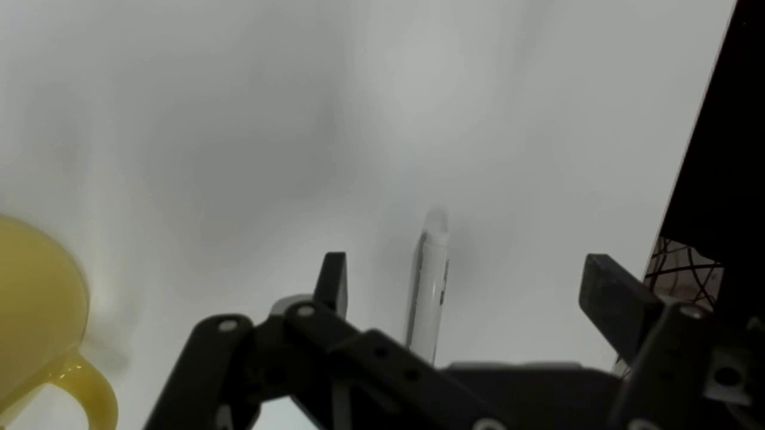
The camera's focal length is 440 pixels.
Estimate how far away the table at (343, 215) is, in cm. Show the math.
True size ≈ 34.5 cm
Edges: (14, 215), (661, 215)
Size in pixels = 661 - 14 = 647 px
Distance = focal length · true size / size in pixels = 440 · 34.5 / 647 = 23.5 cm
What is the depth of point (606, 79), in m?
0.24
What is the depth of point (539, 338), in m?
0.27
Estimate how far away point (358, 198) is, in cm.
23.0
